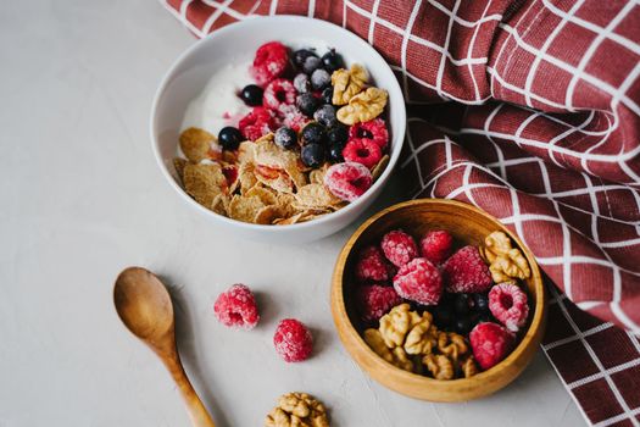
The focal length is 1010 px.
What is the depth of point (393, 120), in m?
0.58
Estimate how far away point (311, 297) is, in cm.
57.7
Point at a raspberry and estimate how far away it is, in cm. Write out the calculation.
Pixel: (466, 272)
Opposite edges: (446, 260), (489, 286)
Size in pixels = √((489 − 446)² + (286 − 260)²) = 50 px
True size ≈ 2.7 cm
Distance from the camera = focal length × true size ÷ size in pixels = 1010 × 2.7 ÷ 50 = 54.5 cm
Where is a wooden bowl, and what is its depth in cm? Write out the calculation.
Pixel: (463, 233)
Opposite edges: (378, 214), (490, 392)
Size in pixels = √((490 − 378)² + (392 − 214)²) = 210 px
True size ≈ 11.0 cm
Distance from the camera = focal length × true size ÷ size in pixels = 1010 × 11.0 ÷ 210 = 52.9 cm
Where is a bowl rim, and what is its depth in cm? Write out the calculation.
Pixel: (280, 20)
Opposite edges: (151, 117), (405, 127)
Size in pixels = √((405 − 151)² + (127 − 117)²) = 254 px
True size ≈ 14.3 cm
Distance from the camera = focal length × true size ÷ size in pixels = 1010 × 14.3 ÷ 254 = 56.9 cm
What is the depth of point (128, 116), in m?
0.64
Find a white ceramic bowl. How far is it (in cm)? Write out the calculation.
Pixel: (249, 40)
Opposite edges: (159, 89), (402, 133)
Size in pixels = √((402 − 159)² + (133 − 89)²) = 247 px
True size ≈ 14.8 cm
Distance from the camera = focal length × true size ÷ size in pixels = 1010 × 14.8 ÷ 247 = 60.5 cm
